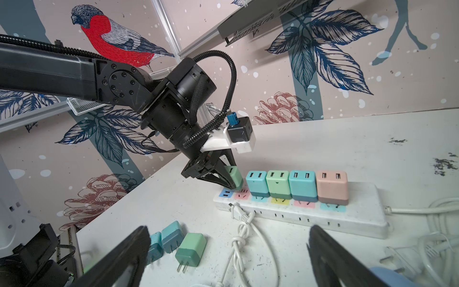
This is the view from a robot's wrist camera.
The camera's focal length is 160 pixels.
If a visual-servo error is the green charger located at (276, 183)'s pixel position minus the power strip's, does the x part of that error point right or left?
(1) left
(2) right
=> 1
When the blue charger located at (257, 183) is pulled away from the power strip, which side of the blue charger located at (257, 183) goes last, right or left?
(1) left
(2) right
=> 2
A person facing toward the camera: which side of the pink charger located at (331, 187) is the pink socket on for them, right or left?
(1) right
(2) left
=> 1
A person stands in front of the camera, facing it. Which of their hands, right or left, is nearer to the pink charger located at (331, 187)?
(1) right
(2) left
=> 2
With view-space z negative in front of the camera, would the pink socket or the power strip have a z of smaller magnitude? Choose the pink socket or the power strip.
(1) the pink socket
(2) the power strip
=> 2
